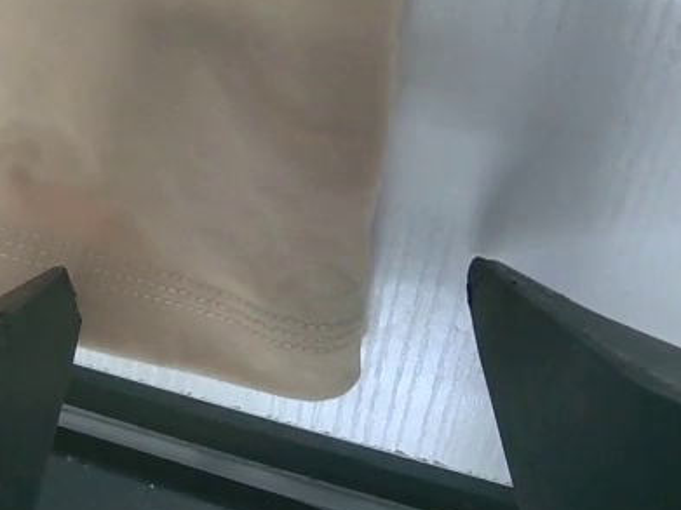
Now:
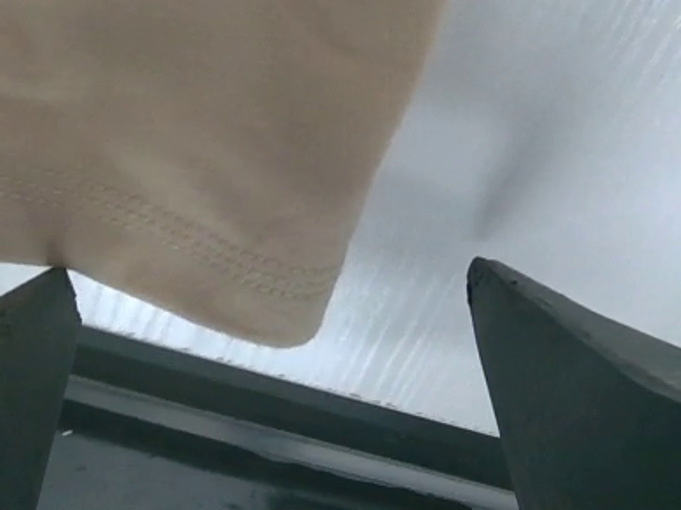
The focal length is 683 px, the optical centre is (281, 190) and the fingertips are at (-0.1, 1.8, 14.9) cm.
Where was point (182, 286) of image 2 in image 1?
[221, 349]
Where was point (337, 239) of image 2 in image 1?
[342, 294]
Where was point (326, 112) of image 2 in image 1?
[316, 181]
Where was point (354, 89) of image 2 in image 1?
[336, 158]
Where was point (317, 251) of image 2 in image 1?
[326, 307]
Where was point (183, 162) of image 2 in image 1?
[202, 236]
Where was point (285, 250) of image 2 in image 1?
[298, 308]
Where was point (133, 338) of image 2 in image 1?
[192, 396]
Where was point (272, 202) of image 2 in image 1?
[279, 265]
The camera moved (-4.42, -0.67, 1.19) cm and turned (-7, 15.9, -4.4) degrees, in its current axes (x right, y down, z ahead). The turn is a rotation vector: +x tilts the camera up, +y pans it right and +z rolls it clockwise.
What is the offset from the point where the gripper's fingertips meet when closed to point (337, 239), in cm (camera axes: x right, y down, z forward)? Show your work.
In image 1: (342, 294)
Lens distortion: small
With the camera's turn undone = (342, 294) rotated by (7, -15.9, 4.4) degrees = (146, 207)
Disparity in x = 146 − 337 = -191 px
Pixels from centre = 146 − 281 = -135 px
Depth = (focal length × move right − pixels from centre × move ahead) ÷ disparity = (683 × (-4.42) − (-135) × 1.19) ÷ (-191) = (-3018.86 − (-160.65)) ÷ (-191) = -2858.21 ÷ (-191) = 15.0 cm
Right of the camera = (x − centre x) × depth ÷ focal length = (337 − 281) × 15.0 ÷ 683 = 1.2 cm
Down from the camera = (y − centre y) × depth ÷ focal length = (239 − 190) × 15.0 ÷ 683 = 1.1 cm
Offset = (right, down, depth) − fingertips = (1.2, 1.1, 15.0) − (-0.1, 1.8, 14.9) = (1.3, -0.7, 0.1) cm
Between the fingers? maybe
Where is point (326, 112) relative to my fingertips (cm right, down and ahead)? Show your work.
In image 1: (316, 181)
Lens distortion: small
With the camera's turn undone = (316, 181) rotated by (7, -15.9, 4.4) degrees = (127, 91)
Disparity in x = 127 − 326 = -199 px
Pixels from centre = 127 − 281 = -154 px
Depth = (focal length × move right − pixels from centre × move ahead) ÷ disparity = (683 × (-4.42) − (-154) × 1.19) ÷ (-199) = (-3018.86 − (-183.26)) ÷ (-199) = -2835.6 ÷ (-199) = 14.2 cm
Right of the camera = (x − centre x) × depth ÷ focal length = (326 − 281) × 14.2 ÷ 683 = 0.9 cm
Down from the camera = (y − centre y) × depth ÷ focal length = (112 − 190) × 14.2 ÷ 683 = -1.6 cm
Offset = (right, down, depth) − fingertips = (0.9, -1.6, 14.2) − (-0.1, 1.8, 14.9) = (1.0, -3.4, -0.7) cm
Between the fingers? no
